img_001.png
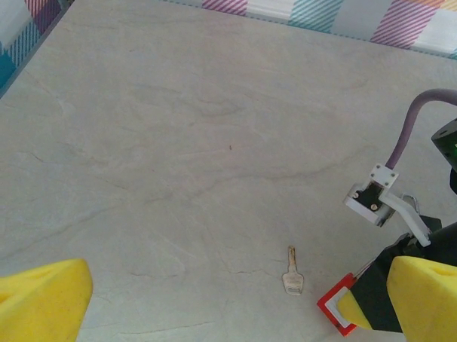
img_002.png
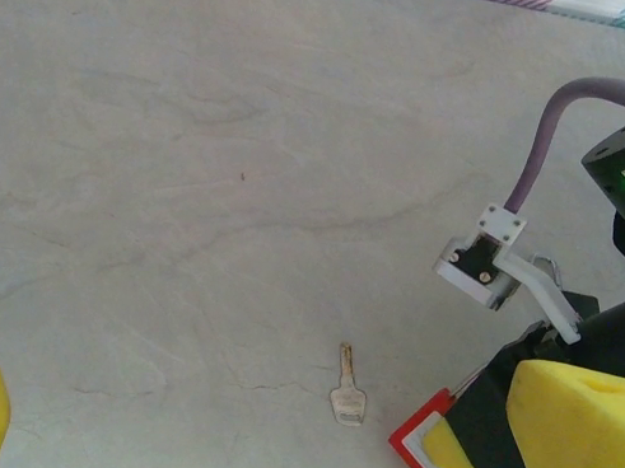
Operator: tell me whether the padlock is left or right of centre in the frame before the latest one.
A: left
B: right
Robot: B
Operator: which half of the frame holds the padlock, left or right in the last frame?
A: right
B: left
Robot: A
